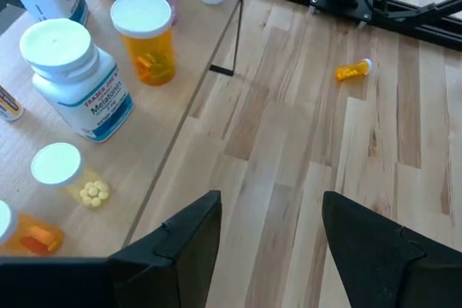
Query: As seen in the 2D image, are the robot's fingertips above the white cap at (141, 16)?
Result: no
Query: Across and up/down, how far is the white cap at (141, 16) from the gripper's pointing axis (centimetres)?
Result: 9.7 centimetres to the left, 8.5 centimetres up
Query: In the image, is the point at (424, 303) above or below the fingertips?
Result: below
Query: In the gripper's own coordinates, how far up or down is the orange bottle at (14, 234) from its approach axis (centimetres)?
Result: 3.5 centimetres down
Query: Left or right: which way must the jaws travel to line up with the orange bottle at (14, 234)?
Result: left
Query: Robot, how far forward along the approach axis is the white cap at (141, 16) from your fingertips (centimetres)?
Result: 14.1 centimetres
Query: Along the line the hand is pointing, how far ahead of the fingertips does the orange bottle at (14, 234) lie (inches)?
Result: 1.1 inches
